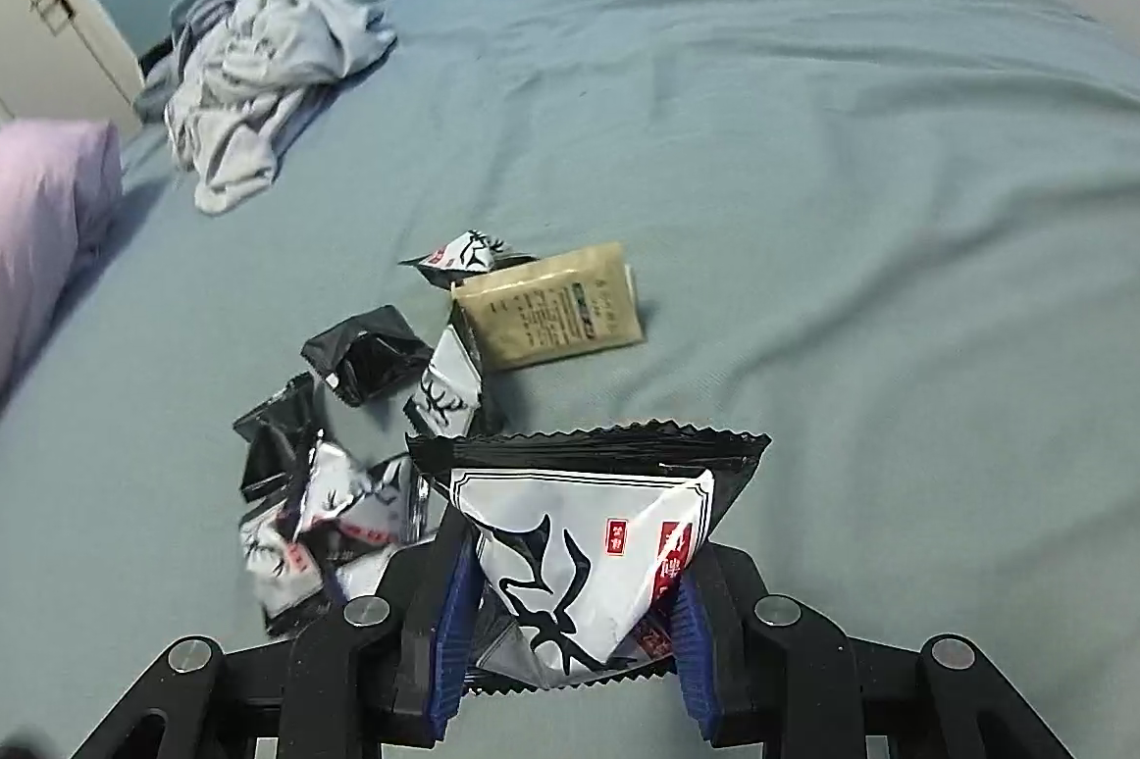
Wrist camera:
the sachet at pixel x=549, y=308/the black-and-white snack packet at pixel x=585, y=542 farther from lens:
sachet
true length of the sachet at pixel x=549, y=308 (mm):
75
